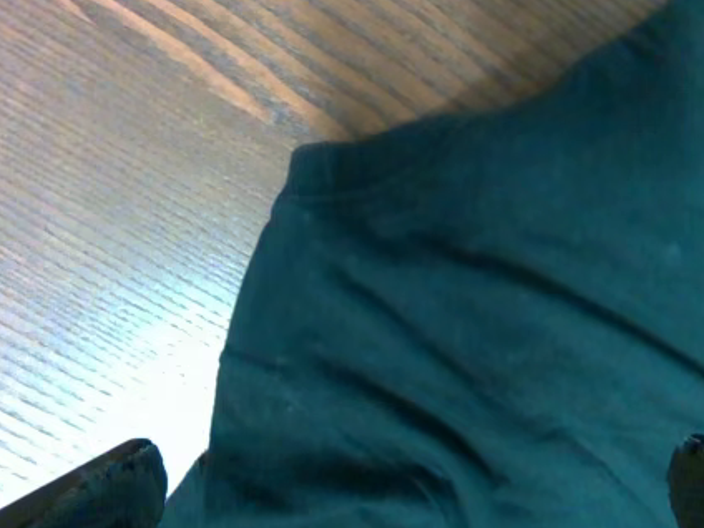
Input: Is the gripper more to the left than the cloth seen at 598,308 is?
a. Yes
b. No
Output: a. Yes
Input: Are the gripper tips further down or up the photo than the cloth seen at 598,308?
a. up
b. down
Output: b. down
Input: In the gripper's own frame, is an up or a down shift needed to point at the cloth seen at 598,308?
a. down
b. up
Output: a. down
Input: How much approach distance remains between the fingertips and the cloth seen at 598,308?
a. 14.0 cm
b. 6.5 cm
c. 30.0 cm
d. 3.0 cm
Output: a. 14.0 cm
